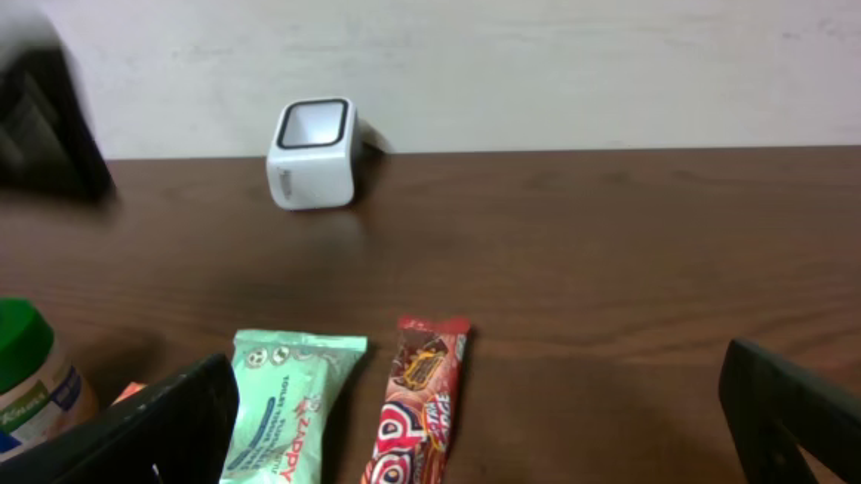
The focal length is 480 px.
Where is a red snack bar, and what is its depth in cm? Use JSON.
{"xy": [418, 404], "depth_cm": 26.6}
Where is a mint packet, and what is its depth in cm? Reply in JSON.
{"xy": [285, 404], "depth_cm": 26.3}
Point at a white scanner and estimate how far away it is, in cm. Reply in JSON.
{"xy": [313, 151], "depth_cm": 47.9}
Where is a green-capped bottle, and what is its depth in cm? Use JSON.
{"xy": [27, 373], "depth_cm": 24.8}
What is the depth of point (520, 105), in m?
0.56
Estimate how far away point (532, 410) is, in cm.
27.8
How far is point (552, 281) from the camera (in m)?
0.38
